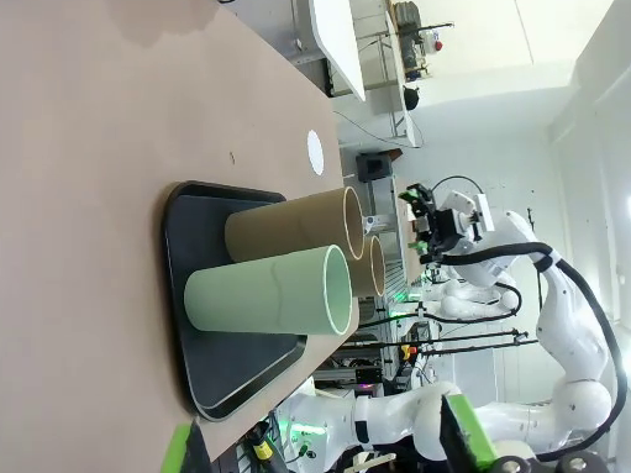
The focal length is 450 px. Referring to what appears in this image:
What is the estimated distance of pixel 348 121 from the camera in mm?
4399

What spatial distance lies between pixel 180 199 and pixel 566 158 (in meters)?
4.917

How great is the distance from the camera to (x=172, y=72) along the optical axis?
18.53 inches

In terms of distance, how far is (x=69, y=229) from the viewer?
1.014ft

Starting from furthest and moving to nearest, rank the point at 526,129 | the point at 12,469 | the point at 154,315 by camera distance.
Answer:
the point at 526,129 > the point at 154,315 > the point at 12,469

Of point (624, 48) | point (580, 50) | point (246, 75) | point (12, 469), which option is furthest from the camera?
point (580, 50)

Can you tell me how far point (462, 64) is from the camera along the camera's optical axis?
14.125 ft

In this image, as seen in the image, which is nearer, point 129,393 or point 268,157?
point 129,393

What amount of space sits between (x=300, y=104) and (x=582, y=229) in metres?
4.100

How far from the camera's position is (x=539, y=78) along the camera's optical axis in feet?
13.039

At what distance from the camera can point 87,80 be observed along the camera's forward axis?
333 mm

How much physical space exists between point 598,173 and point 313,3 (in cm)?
360.3

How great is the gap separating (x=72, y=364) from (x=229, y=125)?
1.341 feet

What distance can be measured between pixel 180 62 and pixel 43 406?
397mm

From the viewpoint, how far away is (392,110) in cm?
439.1

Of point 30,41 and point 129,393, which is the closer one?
point 30,41

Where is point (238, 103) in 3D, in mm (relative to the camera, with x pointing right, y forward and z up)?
(-115, 646, 200)

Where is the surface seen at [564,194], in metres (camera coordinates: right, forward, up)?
(2.758, 4.430, 0.480)

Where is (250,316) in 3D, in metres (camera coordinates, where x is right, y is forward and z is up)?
(-0.061, 0.411, -0.075)

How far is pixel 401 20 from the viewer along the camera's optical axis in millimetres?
4423

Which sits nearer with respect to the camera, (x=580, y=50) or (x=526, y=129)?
(x=580, y=50)

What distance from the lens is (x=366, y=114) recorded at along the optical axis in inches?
172.02

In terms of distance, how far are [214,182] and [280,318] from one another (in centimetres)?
22.5
